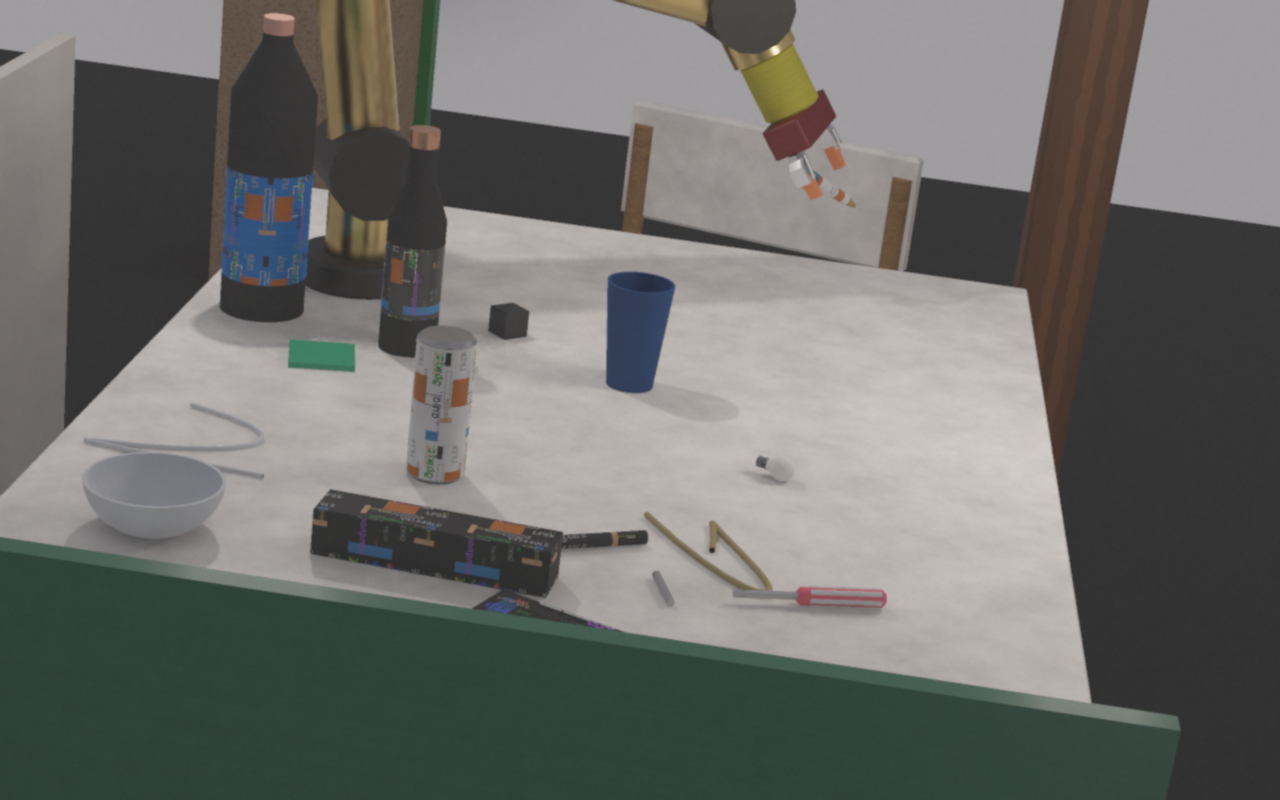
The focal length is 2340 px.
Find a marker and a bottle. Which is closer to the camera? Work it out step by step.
Marker: at (605, 539), depth ≈ 198.4 cm
Bottle: at (414, 250), depth ≈ 233.2 cm
Comparison: 198.4 < 233.2
Closer to the camera: marker
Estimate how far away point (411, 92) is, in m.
4.908
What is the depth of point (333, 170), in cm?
246.9
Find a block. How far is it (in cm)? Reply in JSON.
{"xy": [508, 321], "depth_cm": 244.8}
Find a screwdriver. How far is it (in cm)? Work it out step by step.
Location: (824, 596)
Opposite edges: (732, 593), (886, 599)
Size in pixels = sqrt((886 - 732)^2 + (599 - 593)^2) = 154 px
True size ≈ 12.9 cm
Distance = focal length * true size / size in pixels = 2340 * 12.9 / 154 = 196.0 cm
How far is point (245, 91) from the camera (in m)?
2.347
